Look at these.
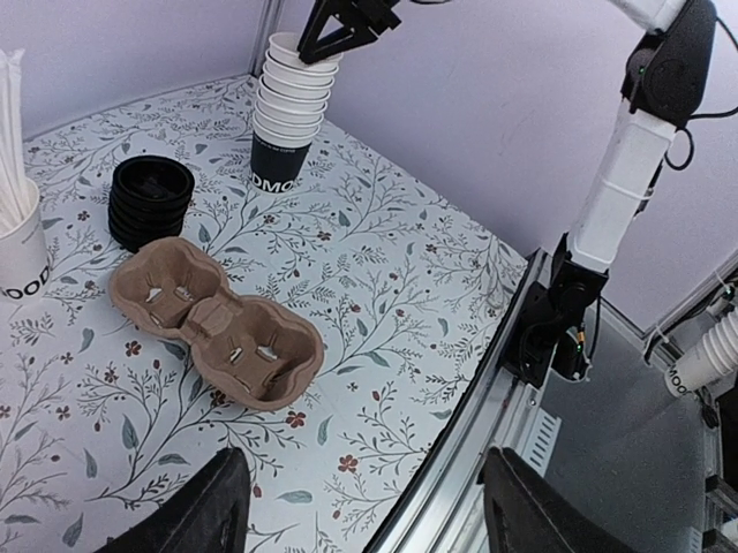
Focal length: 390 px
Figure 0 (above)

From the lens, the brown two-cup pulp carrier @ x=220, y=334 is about 0.327 metres away.
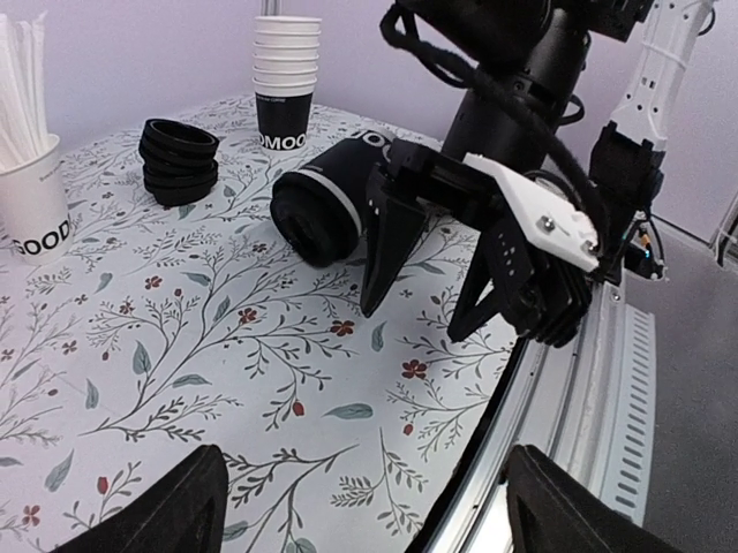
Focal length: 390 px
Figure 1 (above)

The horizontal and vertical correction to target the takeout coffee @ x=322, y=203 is 0.035 metres left and 0.004 metres up.
